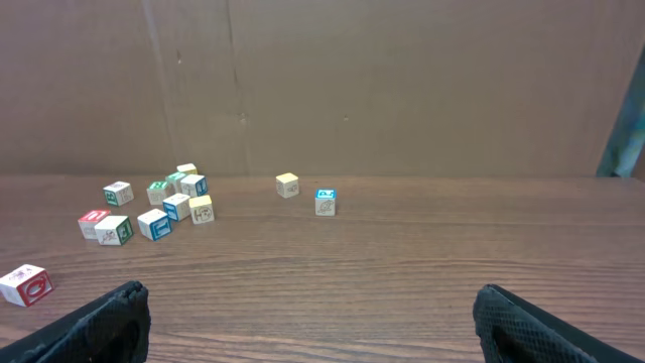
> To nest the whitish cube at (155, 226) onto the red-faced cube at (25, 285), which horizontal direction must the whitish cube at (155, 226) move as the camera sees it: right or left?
left
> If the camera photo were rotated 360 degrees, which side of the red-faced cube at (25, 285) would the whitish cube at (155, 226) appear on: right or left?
right
